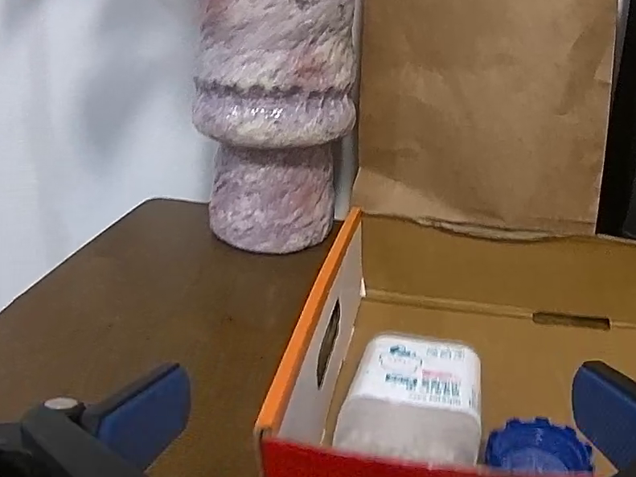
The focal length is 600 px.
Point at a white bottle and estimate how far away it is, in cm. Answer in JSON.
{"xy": [415, 392], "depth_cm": 27.2}
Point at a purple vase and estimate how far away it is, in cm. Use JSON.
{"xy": [276, 58], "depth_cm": 41.8}
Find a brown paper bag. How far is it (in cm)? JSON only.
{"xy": [486, 39], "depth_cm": 45.1}
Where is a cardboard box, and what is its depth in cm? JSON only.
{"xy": [539, 308], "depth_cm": 42.5}
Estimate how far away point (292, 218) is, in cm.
48.5
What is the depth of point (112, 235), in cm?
50.3
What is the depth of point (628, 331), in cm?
41.4
